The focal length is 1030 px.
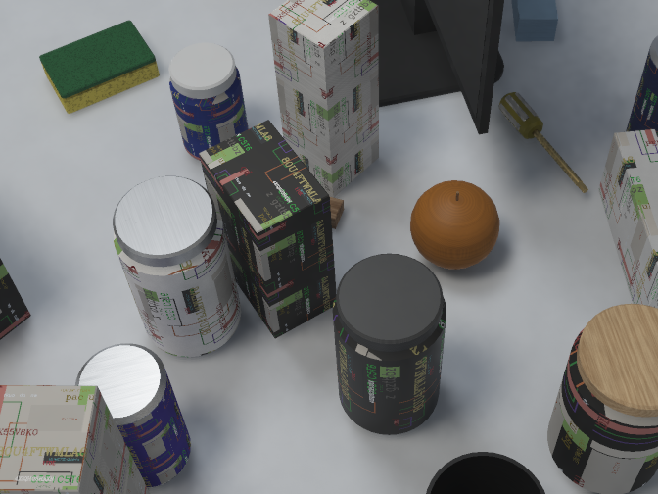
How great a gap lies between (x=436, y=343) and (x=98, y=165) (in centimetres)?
43.5

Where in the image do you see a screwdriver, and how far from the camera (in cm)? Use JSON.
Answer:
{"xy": [533, 129], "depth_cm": 99.4}

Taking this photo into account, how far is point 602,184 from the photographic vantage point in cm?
95.4

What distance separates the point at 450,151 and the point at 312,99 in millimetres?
183

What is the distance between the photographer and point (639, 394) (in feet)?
2.251

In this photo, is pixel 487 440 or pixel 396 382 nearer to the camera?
pixel 396 382

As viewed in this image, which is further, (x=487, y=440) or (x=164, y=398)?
(x=487, y=440)

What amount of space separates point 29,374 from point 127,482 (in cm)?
21.4

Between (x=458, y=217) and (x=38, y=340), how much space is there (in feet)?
1.246

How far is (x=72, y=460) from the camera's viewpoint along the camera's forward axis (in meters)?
0.608

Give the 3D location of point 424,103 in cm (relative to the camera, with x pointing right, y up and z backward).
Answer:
(9.7, 14.5, -104.3)

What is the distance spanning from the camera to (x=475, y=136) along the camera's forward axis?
1015 mm

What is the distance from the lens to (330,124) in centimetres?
89.6

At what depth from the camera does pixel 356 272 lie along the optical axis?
0.750 meters

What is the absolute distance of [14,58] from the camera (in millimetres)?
1106

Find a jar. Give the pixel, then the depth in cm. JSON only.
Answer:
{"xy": [623, 397], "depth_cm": 68.5}

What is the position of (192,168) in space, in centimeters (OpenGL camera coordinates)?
(-13.3, 7.7, -100.7)

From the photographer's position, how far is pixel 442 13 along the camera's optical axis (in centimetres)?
90.5
